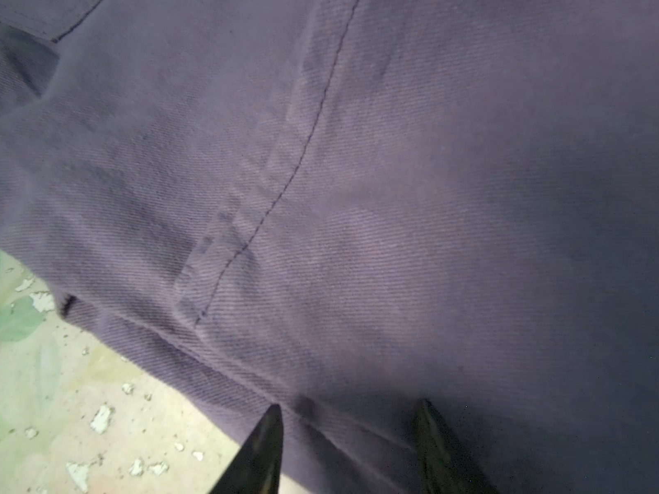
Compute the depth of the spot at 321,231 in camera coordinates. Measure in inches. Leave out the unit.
4.0
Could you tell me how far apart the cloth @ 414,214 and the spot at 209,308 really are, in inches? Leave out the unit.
3.1
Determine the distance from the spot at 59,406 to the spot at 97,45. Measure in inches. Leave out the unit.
6.5
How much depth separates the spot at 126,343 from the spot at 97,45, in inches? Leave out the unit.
1.2
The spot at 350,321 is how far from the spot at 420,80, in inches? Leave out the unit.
3.3
